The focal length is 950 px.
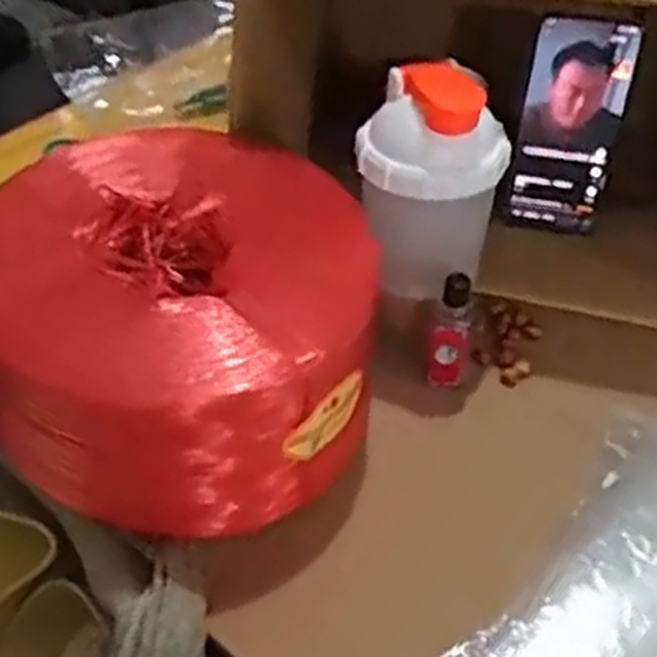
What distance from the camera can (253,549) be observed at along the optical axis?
576 millimetres

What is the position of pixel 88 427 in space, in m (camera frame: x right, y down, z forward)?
(-0.145, 0.060, 0.564)

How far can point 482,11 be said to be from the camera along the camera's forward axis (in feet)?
3.001

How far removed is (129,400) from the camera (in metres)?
0.542

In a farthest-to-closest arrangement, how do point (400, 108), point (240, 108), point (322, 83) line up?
point (322, 83)
point (240, 108)
point (400, 108)

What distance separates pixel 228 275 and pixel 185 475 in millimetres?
126

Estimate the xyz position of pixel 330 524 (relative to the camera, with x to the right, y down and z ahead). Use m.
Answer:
(0.001, 0.124, 0.594)

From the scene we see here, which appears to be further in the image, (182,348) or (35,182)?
(35,182)

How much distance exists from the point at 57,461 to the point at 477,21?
580mm

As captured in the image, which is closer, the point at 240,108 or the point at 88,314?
the point at 88,314

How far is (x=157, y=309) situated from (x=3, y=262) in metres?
0.118

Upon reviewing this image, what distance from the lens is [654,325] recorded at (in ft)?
2.568

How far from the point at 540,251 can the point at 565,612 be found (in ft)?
1.132

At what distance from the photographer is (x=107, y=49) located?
41.63 inches

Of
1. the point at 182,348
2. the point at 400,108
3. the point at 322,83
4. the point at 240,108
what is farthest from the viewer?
the point at 322,83

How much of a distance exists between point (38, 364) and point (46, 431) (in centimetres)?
5.2

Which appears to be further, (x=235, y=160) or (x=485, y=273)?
(x=485, y=273)

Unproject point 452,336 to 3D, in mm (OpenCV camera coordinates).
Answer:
(84, 6, 666)

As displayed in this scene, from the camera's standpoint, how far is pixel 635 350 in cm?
78.0

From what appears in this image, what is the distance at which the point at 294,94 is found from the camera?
766mm

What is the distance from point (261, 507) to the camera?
0.586 metres

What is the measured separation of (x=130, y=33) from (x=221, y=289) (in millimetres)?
626

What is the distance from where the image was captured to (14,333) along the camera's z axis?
0.572 meters
